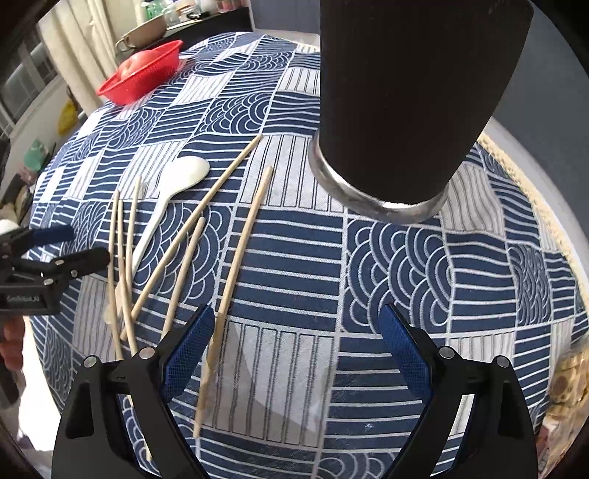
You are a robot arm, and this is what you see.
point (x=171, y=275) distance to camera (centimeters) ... 13.7
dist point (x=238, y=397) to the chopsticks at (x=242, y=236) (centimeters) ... 9.9
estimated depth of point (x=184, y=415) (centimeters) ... 10.0
